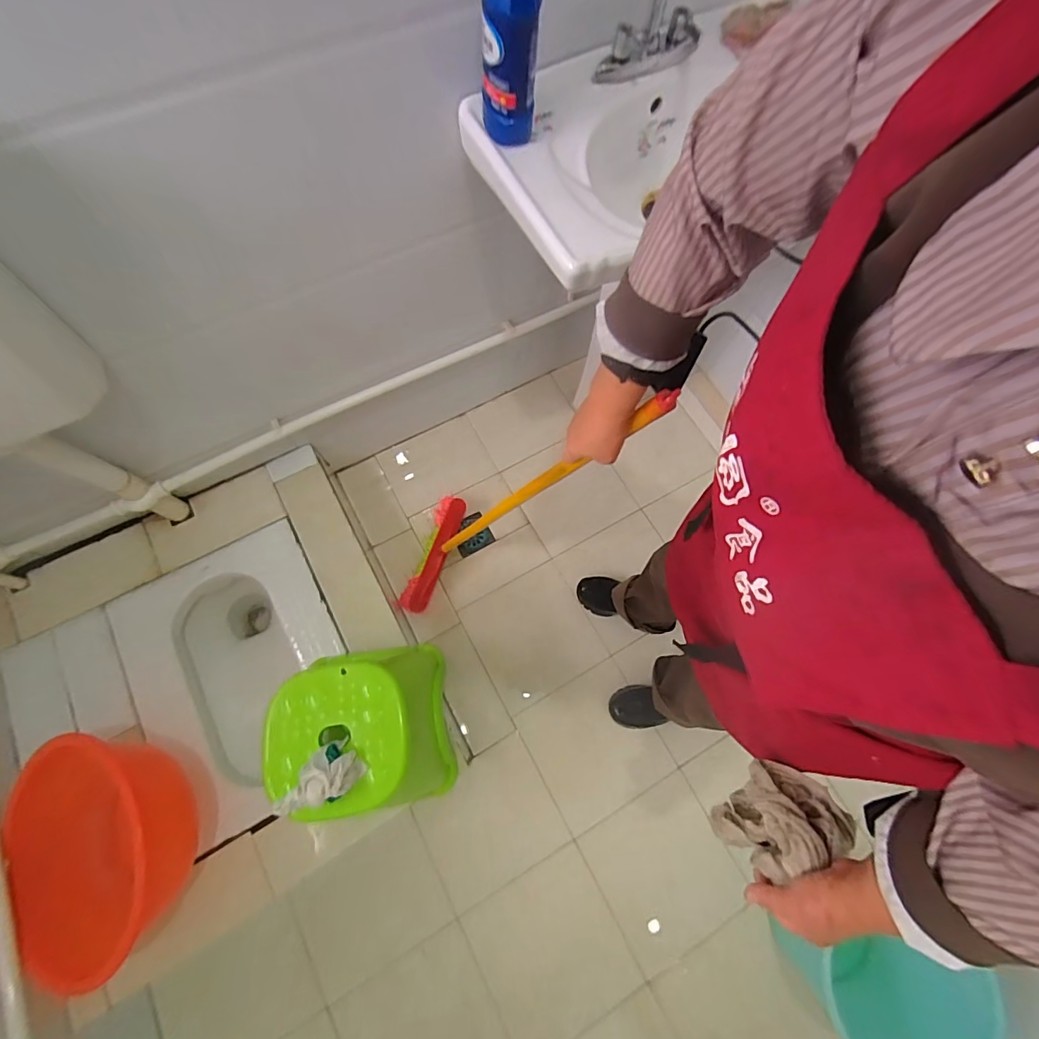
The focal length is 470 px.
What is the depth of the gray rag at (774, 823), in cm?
52.9
